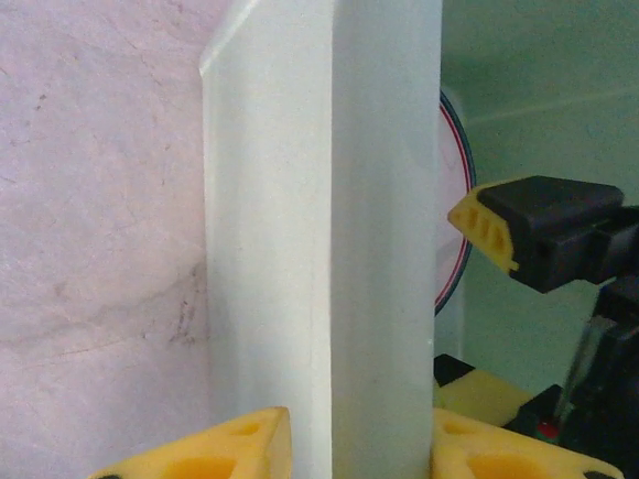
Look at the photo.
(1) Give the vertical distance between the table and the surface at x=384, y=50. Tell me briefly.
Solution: It's 0.188 meters up.
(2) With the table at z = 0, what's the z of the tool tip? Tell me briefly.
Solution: The drop is 0.164 meters.
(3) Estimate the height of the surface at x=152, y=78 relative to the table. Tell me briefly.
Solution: Its height is 0.000 meters.
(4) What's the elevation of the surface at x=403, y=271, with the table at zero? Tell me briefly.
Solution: Its height is 0.188 meters.
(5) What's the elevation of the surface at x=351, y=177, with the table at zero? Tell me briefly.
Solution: Its height is 0.185 meters.
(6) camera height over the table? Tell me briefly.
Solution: The camera is at 0.239 meters.
